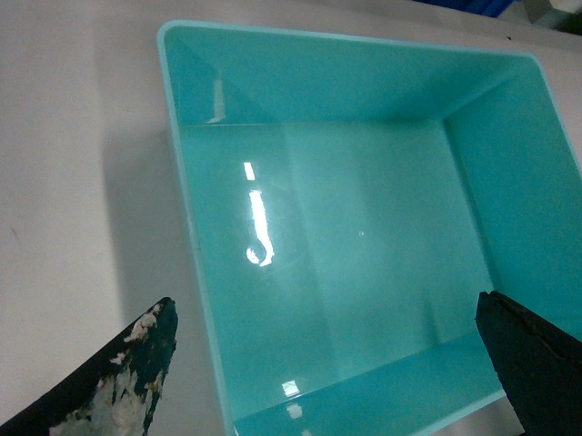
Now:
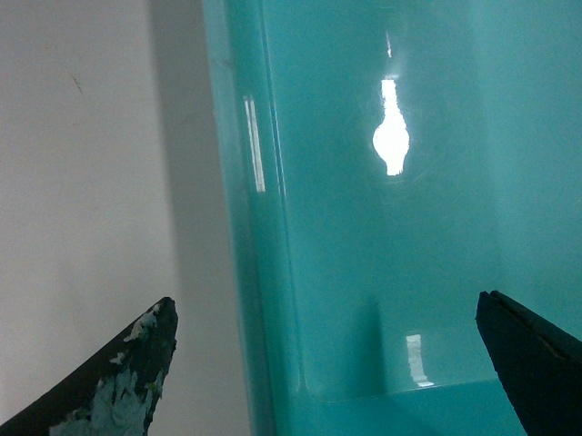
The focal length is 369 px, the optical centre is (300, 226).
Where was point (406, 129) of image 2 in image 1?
[264, 246]
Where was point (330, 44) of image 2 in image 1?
[218, 201]
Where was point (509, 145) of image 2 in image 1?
[320, 251]
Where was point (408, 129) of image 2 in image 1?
[266, 246]
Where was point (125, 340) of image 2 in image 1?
on the gripper
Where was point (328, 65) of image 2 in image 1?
[218, 213]
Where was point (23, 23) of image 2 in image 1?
out of view
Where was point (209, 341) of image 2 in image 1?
hidden
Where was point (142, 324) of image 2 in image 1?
on the gripper
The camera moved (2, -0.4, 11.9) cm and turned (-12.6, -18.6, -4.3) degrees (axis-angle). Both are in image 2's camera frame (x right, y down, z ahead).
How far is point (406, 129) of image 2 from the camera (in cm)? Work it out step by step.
In image 1: (264, 246)
Lens distortion: small
Without the rotation = (264, 246) rotated by (12.6, 18.6, 4.3) degrees = (388, 165)
Parallax in y = 165 - 129 = 36 px
Pixels from centre = 165 - 226 = -61 px
Depth = (focal length * move down - pixels from centre * move ahead) / parallax = (369 * (-0.4) - (-61) * 11.9) / 36 = (-147.6 - (-725.9)) / 36 = 578.3 / 36 = 16.1 cm
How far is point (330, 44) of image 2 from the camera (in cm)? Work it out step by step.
In image 1: (218, 201)
Lens distortion: small
Without the rotation = (218, 201) rotated by (12.6, 18.6, 4.3) degrees = (344, 116)
Parallax in y = 116 - 44 = 72 px
Pixels from centre = 116 - 226 = -110 px
Depth = (focal length * move down - pixels from centre * move ahead) / parallax = (369 * (-0.4) - (-110) * 11.9) / 72 = (-147.6 - (-1309)) / 72 = 1161.4 / 72 = 16.1 cm
